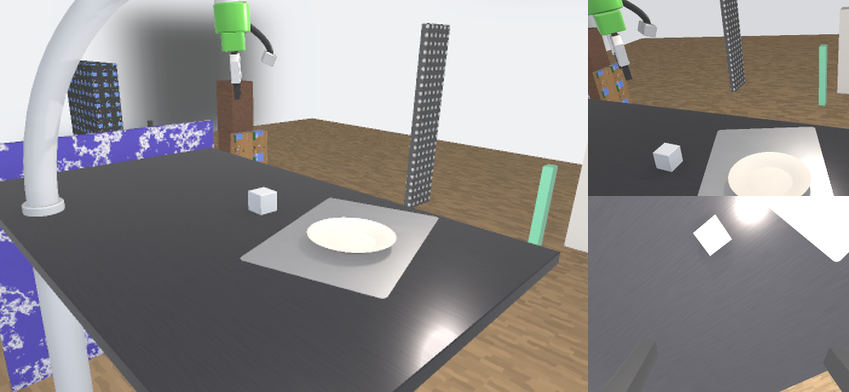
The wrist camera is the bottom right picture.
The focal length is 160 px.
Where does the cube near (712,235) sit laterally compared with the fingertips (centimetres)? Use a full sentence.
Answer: The side offset from the fingertips to the cube near (712,235) works out to 3.1 centimetres left.
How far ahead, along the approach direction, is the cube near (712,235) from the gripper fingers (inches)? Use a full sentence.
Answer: Ignoring sideways offset, the cube near (712,235) is ahead of the fingertips along the gripper's axis by 9.1 inches.
